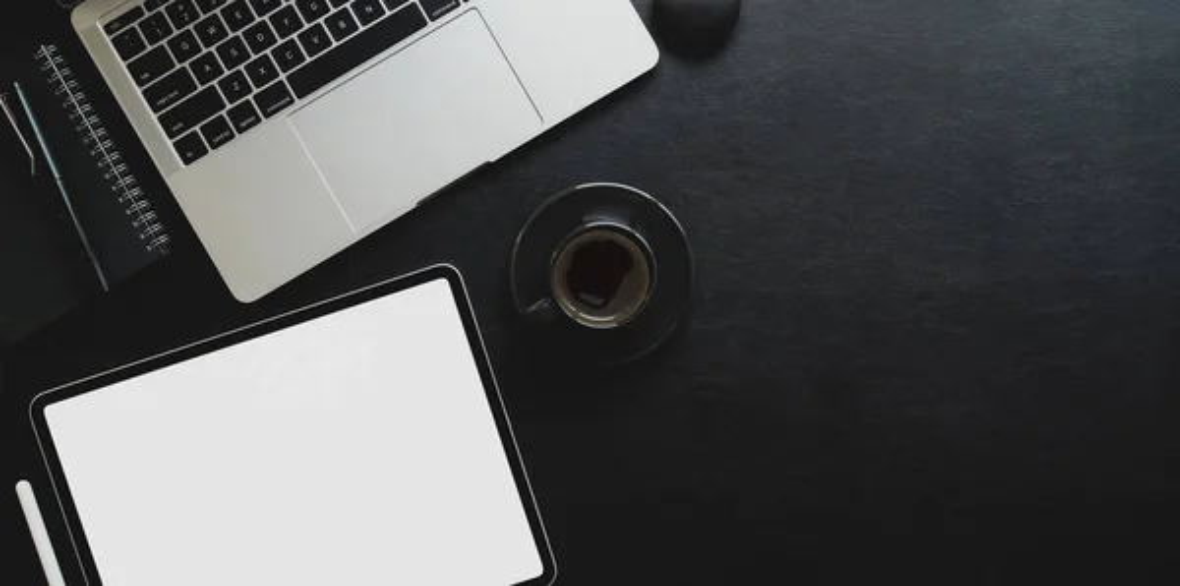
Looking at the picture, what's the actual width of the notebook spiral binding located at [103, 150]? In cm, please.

Around 1.5 centimetres, I'd say.

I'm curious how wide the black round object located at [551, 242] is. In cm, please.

That'd be about 11.8 centimetres.

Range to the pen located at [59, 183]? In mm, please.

About 1137 millimetres from the camera.

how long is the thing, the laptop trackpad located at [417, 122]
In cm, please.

Maybe 13.3 centimetres.

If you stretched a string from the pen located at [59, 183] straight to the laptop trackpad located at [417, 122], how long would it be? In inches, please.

roughly 8.8 inches

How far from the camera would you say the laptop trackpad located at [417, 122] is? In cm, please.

114.7 centimetres, roughly.

